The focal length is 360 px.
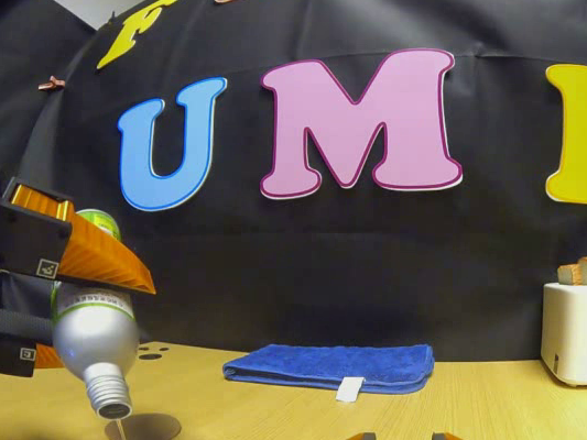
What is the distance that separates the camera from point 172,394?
0.42 m

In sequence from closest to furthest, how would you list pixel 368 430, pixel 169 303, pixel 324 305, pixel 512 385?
pixel 368 430 < pixel 512 385 < pixel 324 305 < pixel 169 303

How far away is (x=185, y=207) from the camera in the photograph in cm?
68.7

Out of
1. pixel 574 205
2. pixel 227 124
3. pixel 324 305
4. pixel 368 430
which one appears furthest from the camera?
pixel 227 124

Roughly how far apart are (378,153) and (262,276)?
0.31m

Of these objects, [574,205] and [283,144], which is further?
[283,144]

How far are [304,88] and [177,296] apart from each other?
1.673 feet

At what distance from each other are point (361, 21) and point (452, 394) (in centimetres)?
69.5

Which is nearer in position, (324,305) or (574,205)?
(574,205)

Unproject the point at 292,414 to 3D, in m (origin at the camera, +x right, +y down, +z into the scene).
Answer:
(-0.014, 0.237, 0.336)

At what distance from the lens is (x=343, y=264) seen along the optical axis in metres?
0.57

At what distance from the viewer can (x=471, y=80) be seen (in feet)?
1.53

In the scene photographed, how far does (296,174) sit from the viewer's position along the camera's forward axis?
59.0cm

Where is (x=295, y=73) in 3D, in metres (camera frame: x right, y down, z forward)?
(-0.016, -0.299, 0.591)

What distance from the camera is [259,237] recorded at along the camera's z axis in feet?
2.05

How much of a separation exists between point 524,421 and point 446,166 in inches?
15.99

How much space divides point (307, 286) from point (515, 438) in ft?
1.41

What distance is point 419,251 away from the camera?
1.689 feet

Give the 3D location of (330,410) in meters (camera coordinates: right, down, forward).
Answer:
(0.030, 0.236, 0.337)

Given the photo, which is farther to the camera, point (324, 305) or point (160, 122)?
point (160, 122)

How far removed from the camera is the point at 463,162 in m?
0.48

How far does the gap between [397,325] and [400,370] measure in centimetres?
11.9

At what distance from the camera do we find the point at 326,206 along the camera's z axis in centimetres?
57.2
